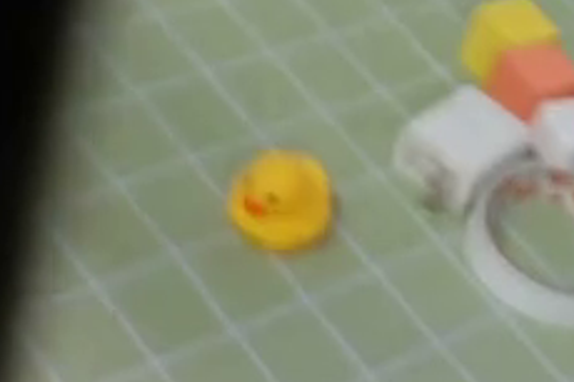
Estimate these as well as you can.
Query: Tell me if the yellow rubber duck at (280, 203) is wider than 100 millimetres.
[A] No [B] Yes
Result: A
